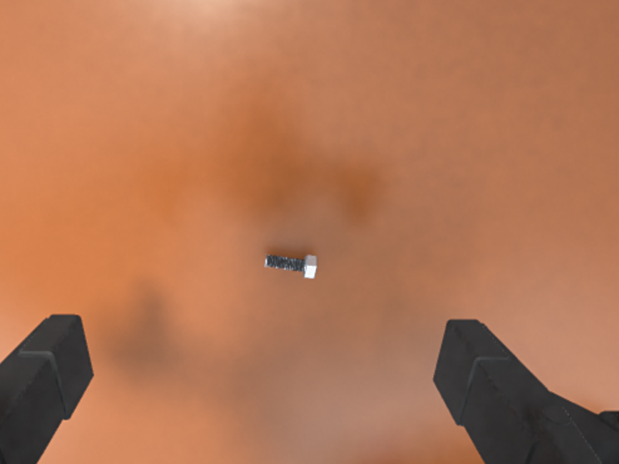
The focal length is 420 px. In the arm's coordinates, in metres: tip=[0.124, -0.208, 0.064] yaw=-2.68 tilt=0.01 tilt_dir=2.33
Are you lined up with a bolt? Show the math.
Bolt: pixel (293, 263)
Where the gripper would land: (263, 254)
Gap right in the image: about 0.013 m
Gap up in the image: about -0.002 m
Image right, in the arm's axes = (cos(yaw), sin(yaw)) = (cos(-2.68), sin(-2.68)) = (-0.895, -0.445)
Image up, in the arm's axes = (-sin(yaw), cos(yaw)) = (0.445, -0.895)
Move = gap right * image right + gap up * image up = 0.013 * (-0.895, -0.445) + (-0.002) * (0.445, -0.895) = (-0.013, -0.004) m
Target = tip + move = (0.124, -0.208) + (-0.013, -0.004) = (0.111, -0.212) m
Length of the move = sqrt((-0.013)^2 + (-0.004)^2) = 0.014 m
Lined up (within 0.02 m)? 0.014 < 0.02, so yes
